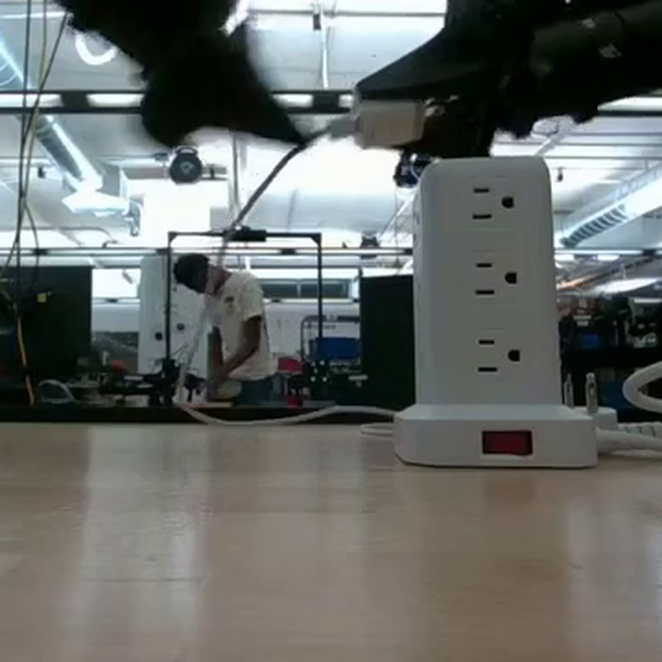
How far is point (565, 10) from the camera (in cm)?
36.4
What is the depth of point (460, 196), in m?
0.442
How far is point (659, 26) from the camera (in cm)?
34.6
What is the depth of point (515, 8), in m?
0.325
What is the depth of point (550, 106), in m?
0.363
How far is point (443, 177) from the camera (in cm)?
45.2
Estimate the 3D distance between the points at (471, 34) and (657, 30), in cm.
11.1
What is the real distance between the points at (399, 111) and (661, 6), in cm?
15.5
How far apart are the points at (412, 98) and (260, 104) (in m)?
0.088
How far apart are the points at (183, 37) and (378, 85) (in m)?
0.145
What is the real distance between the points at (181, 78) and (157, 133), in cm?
2.7
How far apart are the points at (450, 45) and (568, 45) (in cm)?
6.6
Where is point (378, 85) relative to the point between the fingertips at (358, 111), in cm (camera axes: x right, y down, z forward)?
0.9, -0.9, -1.7
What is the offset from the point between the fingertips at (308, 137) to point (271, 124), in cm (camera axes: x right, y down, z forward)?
-2.3, -0.2, -1.8
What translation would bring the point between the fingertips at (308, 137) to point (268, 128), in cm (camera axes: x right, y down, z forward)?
-2.5, 0.0, -1.7
